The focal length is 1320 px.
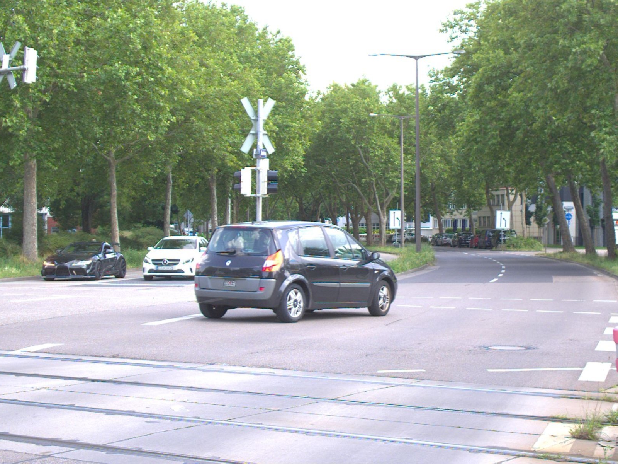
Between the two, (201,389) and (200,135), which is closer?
(201,389)

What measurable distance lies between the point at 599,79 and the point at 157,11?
654 inches

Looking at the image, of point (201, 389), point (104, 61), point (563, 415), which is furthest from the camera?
point (104, 61)

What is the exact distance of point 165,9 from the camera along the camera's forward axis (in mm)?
50061

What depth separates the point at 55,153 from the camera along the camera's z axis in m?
50.4

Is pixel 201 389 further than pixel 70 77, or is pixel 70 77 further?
pixel 70 77

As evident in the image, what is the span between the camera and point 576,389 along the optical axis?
1278 centimetres

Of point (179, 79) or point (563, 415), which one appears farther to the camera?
point (179, 79)

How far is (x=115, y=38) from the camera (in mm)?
46562

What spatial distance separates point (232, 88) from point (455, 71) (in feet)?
50.8

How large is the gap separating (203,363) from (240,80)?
51.4 m

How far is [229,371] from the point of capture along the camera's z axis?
1411 cm

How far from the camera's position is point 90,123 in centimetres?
5216

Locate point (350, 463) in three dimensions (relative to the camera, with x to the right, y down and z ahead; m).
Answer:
(0.27, 1.49, 8.58)

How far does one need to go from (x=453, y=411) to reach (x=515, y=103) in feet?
163

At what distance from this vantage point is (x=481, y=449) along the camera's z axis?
30.3 ft

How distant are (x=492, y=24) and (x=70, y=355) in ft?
191

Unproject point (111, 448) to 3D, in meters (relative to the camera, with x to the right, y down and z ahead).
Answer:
(-1.36, 1.48, 9.11)

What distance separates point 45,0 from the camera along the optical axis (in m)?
45.3

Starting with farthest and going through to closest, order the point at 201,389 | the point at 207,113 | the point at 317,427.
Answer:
the point at 207,113 > the point at 201,389 > the point at 317,427

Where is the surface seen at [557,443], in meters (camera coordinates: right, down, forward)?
(1.79, 1.51, 9.58)

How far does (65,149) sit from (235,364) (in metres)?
44.1

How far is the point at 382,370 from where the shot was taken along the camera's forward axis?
14278 millimetres
